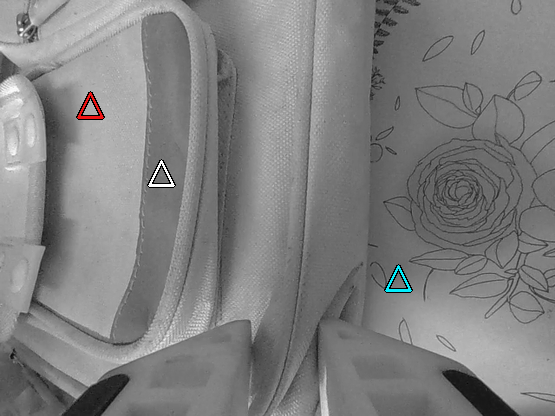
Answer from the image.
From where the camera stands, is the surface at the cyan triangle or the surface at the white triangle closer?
the surface at the white triangle

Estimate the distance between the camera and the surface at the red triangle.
136 millimeters

